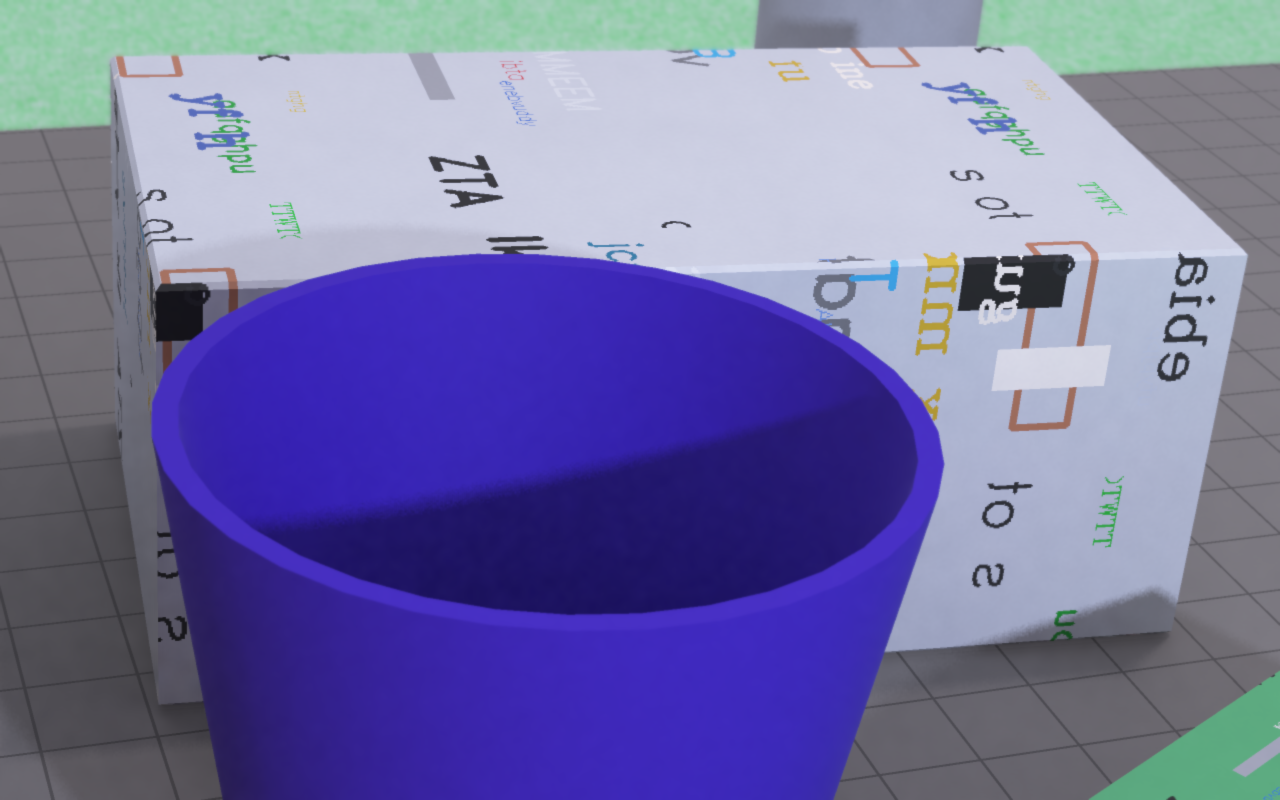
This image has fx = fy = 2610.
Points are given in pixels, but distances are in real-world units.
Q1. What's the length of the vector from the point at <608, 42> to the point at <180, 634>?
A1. Around 2832 mm, point to point.

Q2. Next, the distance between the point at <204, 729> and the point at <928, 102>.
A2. I get 162 mm.

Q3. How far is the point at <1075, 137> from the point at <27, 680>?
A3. About 191 mm, straight-line.

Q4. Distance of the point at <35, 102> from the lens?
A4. That's 2861 mm.

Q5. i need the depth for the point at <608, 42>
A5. Approximately 3178 mm.

